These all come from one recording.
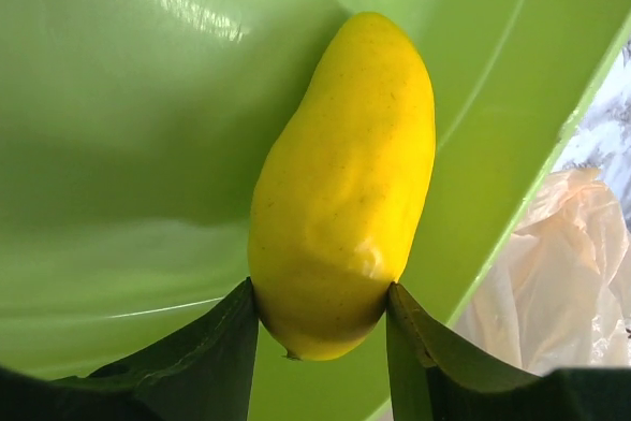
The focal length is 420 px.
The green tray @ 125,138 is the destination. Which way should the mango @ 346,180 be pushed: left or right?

left

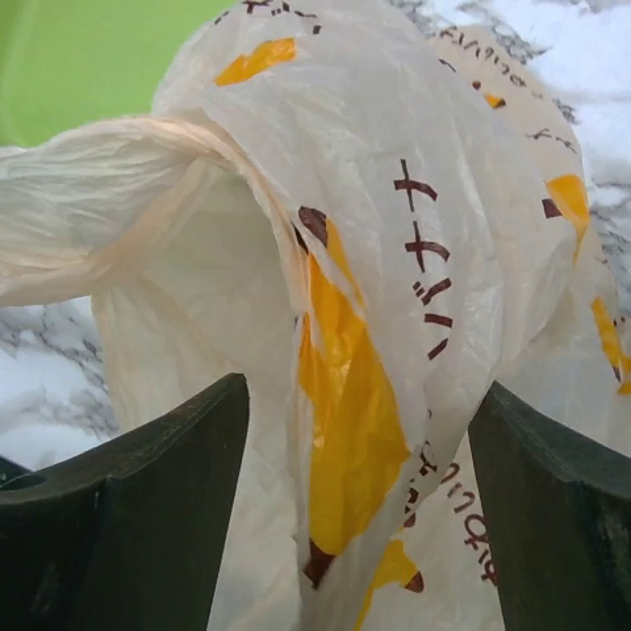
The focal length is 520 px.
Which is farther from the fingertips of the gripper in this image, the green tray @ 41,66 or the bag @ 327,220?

the green tray

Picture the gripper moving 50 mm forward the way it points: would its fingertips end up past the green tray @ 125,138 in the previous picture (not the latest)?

yes

